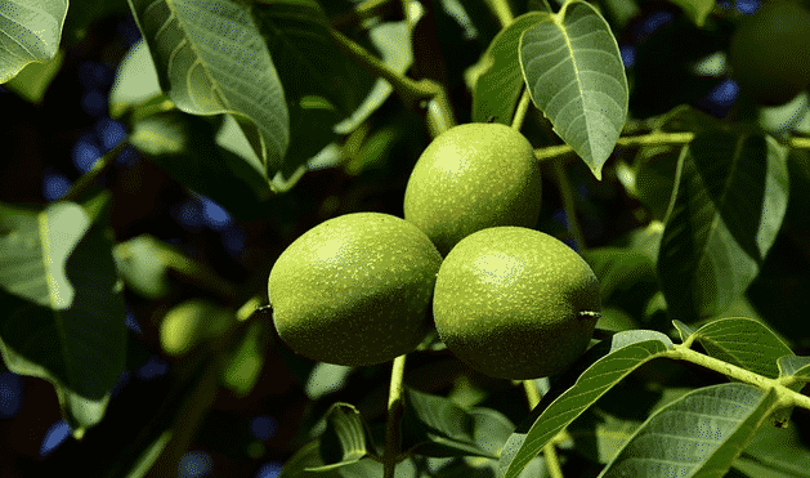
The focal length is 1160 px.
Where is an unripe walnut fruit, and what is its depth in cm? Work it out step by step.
Pixel: (354, 289)
Edges: (274, 322), (439, 255)
Span in pixels = √((439 - 274)² + (322 - 255)²) = 178 px
Actual span ≈ 5.0 cm
Depth = focal length · actual span / span in pixels = 1160 · 5.0 / 178 = 32.6 cm
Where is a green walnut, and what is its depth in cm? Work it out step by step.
Pixel: (515, 303)
Edges: (435, 285), (595, 322)
Span in pixels = √((595 - 435)² + (322 - 285)²) = 164 px
Actual span ≈ 4.5 cm
Depth = focal length · actual span / span in pixels = 1160 · 4.5 / 164 = 31.8 cm
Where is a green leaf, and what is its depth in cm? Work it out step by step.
Pixel: (721, 220)
Edges: (684, 321), (752, 135)
Span in pixels = √((752 - 684)² + (321 - 135)²) = 198 px
Actual span ≈ 6.9 cm
Depth = focal length · actual span / span in pixels = 1160 · 6.9 / 198 = 40.4 cm
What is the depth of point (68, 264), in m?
0.412
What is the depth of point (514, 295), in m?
0.312
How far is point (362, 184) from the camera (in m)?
0.540
